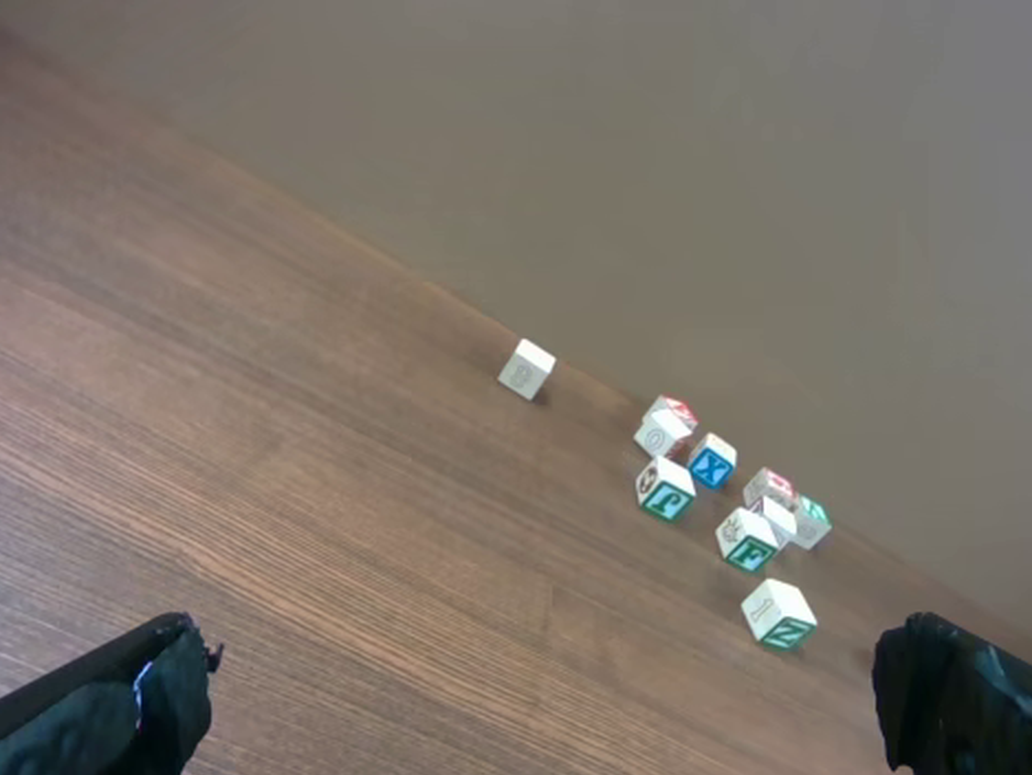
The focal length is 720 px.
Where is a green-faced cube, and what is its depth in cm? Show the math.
Location: (780, 615)
Edges: (762, 584), (793, 645)
Size in the image = √((793 - 762)² + (645 - 584)²) = 68 px
Actual size ≈ 4.2 cm
Distance from the camera = focal length · actual size / size in the image = 720 · 4.2 / 68 = 44.5 cm
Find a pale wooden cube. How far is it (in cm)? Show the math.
Location: (744, 531)
Edges: (726, 519), (766, 560)
Size in the image = √((766 - 726)² + (560 - 519)²) = 57 px
Actual size ≈ 4.0 cm
Distance from the camera = focal length · actual size / size in the image = 720 · 4.0 / 57 = 50.5 cm
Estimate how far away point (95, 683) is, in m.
0.073
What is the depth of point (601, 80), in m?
0.543
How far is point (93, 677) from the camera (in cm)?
7.3
